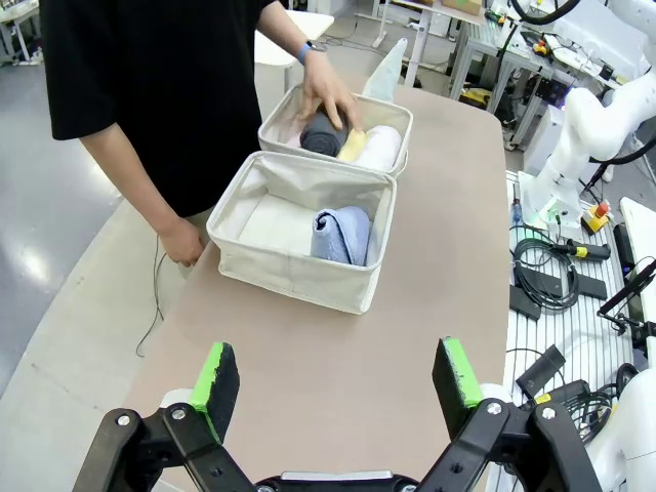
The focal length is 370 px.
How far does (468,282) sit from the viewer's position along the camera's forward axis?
69.2cm

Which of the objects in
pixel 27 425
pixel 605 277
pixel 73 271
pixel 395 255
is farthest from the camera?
pixel 73 271

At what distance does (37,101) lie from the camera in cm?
242.5

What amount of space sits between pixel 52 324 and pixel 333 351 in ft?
5.11

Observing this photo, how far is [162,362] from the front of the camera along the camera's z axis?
0.55 meters

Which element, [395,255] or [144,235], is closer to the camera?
[395,255]

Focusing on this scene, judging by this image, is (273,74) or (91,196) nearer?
(91,196)

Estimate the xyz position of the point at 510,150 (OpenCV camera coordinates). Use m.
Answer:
(1.303, -0.708, 2.346)

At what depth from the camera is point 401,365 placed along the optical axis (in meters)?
0.59

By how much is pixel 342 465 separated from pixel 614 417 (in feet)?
1.47

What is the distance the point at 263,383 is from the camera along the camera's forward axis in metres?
0.55

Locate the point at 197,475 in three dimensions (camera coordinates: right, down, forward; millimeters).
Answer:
(-34, 59, 81)

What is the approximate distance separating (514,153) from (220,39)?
2.35 meters

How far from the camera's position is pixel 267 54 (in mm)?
1171

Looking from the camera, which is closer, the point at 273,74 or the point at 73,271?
the point at 73,271

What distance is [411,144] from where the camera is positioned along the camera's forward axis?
3.015 feet

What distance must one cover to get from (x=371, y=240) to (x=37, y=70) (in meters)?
4.35

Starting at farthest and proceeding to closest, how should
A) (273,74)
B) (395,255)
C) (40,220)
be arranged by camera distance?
(273,74)
(40,220)
(395,255)

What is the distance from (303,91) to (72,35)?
47.3 cm

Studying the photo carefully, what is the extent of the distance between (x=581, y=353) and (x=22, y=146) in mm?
3482

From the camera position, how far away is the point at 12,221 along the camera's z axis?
172.3 centimetres

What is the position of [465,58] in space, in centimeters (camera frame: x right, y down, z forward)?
(85.6, -117.7, 197.0)

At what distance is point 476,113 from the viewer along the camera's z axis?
105.6 centimetres
